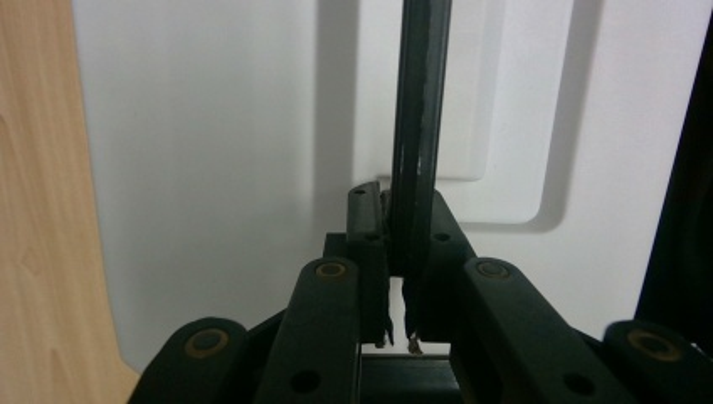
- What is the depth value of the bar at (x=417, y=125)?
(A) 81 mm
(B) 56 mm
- A
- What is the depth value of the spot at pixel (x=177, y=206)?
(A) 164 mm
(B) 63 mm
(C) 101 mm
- A
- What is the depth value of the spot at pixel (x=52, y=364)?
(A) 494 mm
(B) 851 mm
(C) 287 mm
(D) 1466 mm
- C
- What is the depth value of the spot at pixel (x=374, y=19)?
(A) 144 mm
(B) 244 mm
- A
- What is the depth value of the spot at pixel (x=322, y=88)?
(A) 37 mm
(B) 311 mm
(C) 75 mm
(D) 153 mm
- D
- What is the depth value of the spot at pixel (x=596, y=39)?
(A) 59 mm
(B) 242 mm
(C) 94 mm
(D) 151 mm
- D
